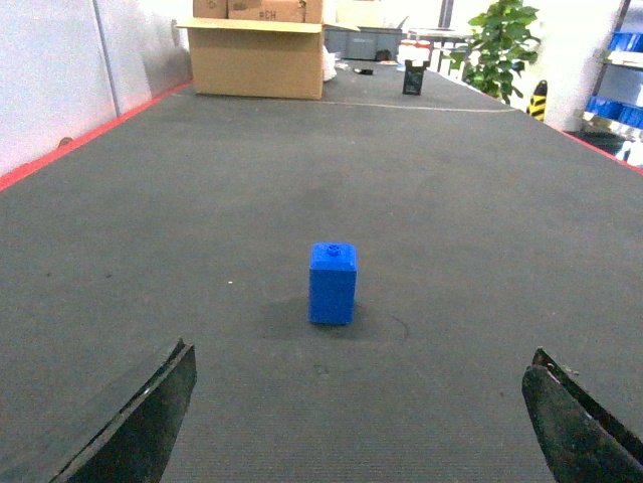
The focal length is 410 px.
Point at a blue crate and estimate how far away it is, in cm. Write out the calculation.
Location: (334, 261)
Edges: (332, 323), (334, 243)
Size in pixels = √((334 − 332)² + (323 − 243)²) = 80 px
Physical size ≈ 8.2 cm
Depth = focal length × physical size / size in pixels = 410 × 8.2 / 80 = 42.0 cm
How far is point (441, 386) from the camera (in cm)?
35.5
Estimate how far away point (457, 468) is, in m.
0.293
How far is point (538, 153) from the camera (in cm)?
100.8
